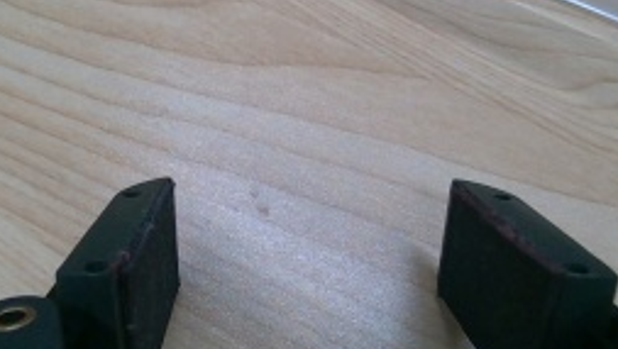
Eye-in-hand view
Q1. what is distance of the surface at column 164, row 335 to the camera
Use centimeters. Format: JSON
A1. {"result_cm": 9.6}

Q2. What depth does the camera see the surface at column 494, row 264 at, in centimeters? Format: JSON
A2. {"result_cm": 8.3}

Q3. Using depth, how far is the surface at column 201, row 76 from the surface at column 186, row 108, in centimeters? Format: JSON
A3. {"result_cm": 1.1}

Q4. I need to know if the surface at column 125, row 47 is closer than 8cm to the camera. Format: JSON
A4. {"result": false}

